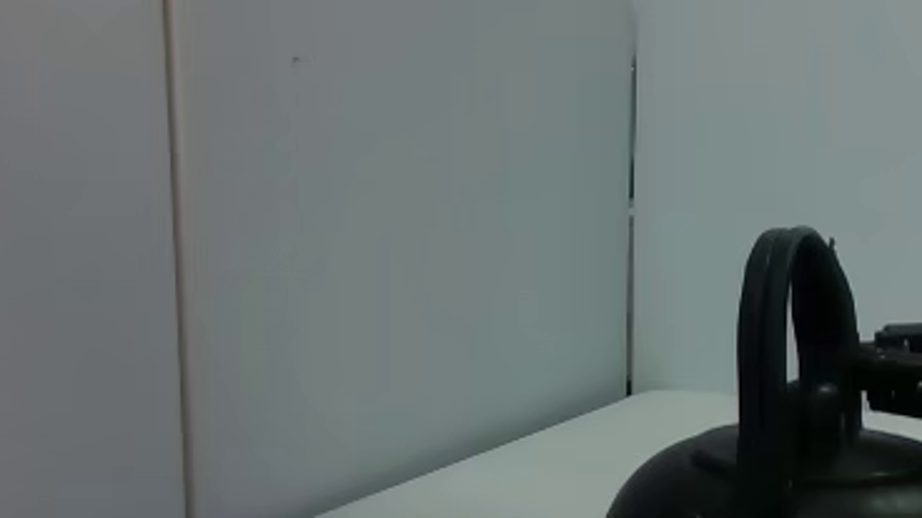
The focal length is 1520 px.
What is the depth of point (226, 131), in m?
0.637
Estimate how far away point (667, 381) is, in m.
0.971
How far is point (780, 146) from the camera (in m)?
0.909
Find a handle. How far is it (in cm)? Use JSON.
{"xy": [782, 429], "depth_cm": 42.1}
